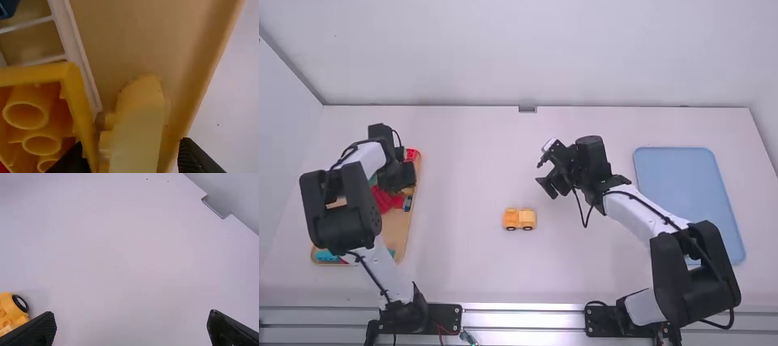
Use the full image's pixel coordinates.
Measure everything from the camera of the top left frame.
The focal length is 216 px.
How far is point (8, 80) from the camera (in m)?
0.064
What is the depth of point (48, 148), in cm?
8.1
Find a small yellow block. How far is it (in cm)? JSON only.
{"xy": [137, 159], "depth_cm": 8.4}
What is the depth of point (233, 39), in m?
0.104
